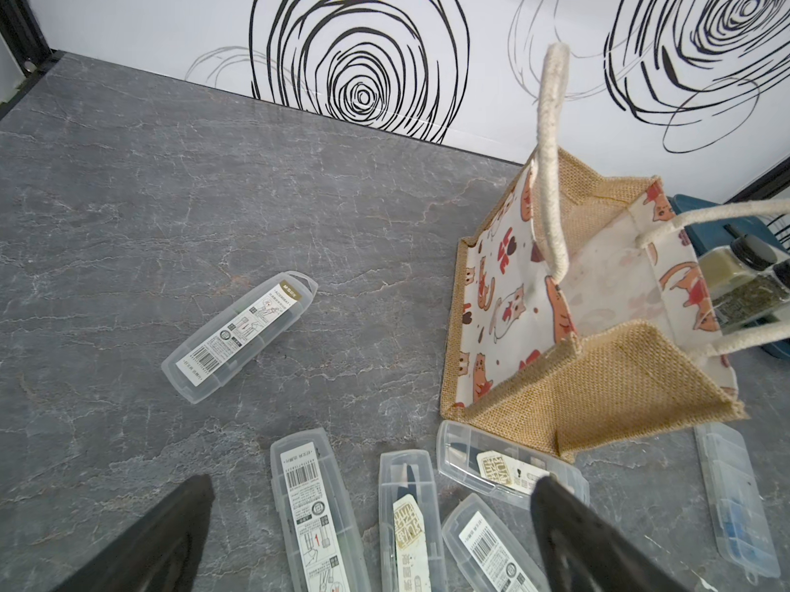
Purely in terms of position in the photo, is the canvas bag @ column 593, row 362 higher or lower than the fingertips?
higher
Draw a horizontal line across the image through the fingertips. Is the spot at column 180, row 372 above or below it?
above
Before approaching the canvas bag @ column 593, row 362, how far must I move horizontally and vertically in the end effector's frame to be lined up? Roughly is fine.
right by 165 millimeters, down by 63 millimeters
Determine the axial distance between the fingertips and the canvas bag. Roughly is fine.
138 millimeters
